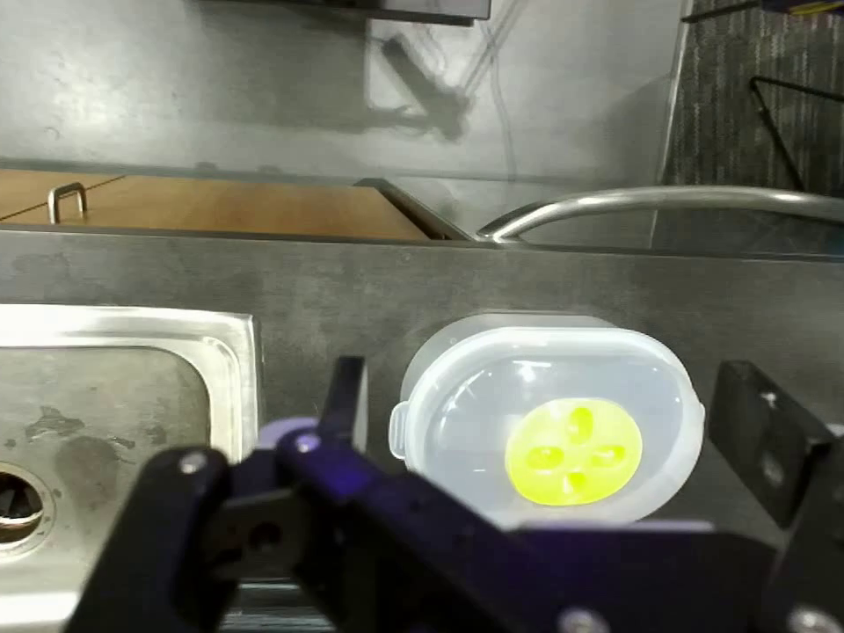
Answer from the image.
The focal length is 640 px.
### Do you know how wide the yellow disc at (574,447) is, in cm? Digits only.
10.8

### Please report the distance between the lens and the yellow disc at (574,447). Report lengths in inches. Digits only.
19.5

